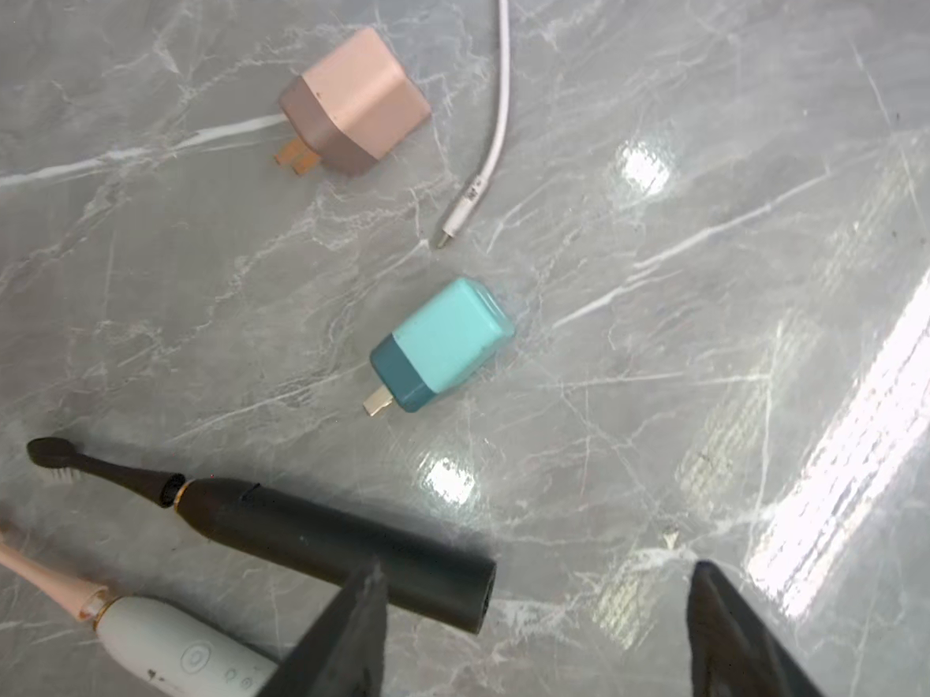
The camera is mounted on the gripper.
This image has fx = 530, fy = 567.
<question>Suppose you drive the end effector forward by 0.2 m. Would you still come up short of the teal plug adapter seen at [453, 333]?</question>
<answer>no</answer>
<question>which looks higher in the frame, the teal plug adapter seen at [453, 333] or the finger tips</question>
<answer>the teal plug adapter seen at [453, 333]</answer>
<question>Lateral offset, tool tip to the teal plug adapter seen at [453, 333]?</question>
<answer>left: 0.030 m</answer>
